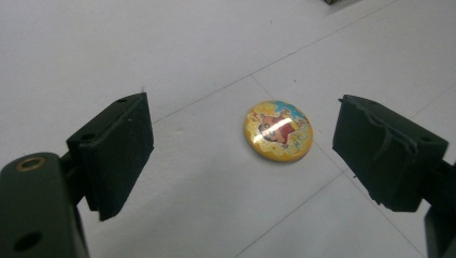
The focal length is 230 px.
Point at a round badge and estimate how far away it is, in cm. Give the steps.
Pixel: (278, 127)
Opposite edges: (245, 131), (312, 131)
Apparent span = 312 - 245 = 67 px
Actual span: about 4.2 cm
Distance = focal length * actual span / apparent span = 230 * 4.2 / 67 = 14.4 cm
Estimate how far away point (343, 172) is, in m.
0.138
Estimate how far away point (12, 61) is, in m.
0.176
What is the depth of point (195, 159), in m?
0.140
